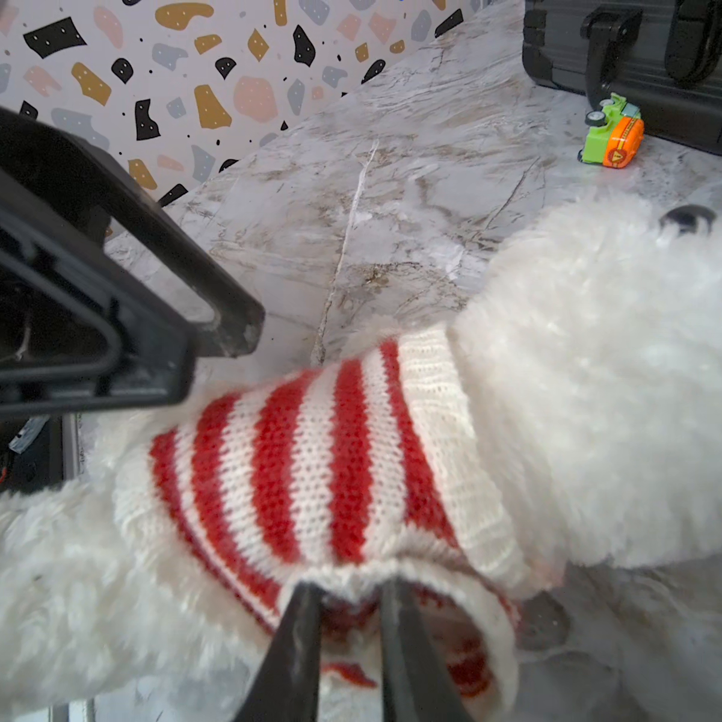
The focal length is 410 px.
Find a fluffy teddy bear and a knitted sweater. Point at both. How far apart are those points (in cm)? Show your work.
Fluffy teddy bear: pixel (667, 389), depth ~ 9.9 cm
Knitted sweater: pixel (322, 479), depth ~ 9.4 cm
Offset across the image ~ 8.6 cm
Depth offset = 9.9 - 9.4 = 0.5 cm
Straight-line distance = sqrt(offset across the image**2 + depth offset**2) = sqrt(8.6**2 + 0.5**2) = 8.6 cm
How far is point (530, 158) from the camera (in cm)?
33.5
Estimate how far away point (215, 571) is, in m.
0.101
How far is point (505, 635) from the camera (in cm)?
9.1
